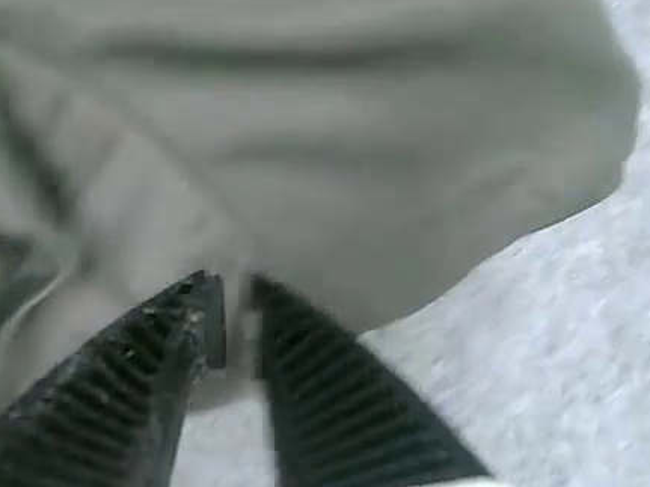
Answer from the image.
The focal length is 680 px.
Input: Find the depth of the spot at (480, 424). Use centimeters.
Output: 25.7
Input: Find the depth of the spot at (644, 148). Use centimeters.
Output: 24.6
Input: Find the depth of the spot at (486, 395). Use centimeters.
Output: 25.4
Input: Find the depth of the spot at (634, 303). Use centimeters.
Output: 27.0
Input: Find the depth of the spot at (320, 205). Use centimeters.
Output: 19.5
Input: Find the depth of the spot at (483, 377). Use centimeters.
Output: 25.0
